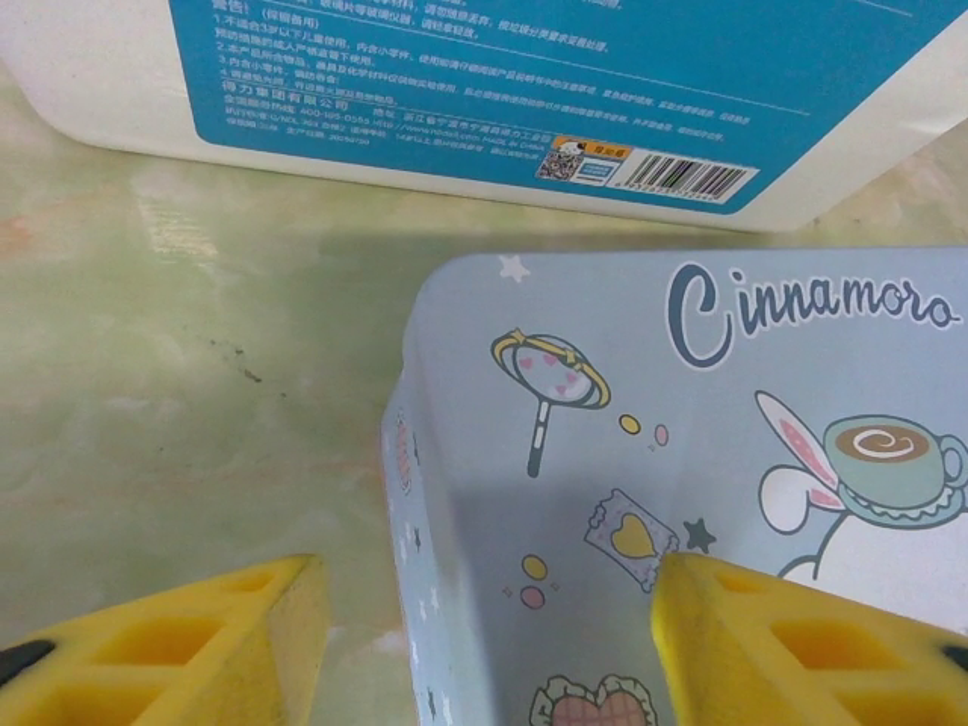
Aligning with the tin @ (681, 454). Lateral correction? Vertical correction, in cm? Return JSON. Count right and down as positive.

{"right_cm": 3.3, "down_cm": -0.7}

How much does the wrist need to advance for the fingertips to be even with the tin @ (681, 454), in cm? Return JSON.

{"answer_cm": 1.5}

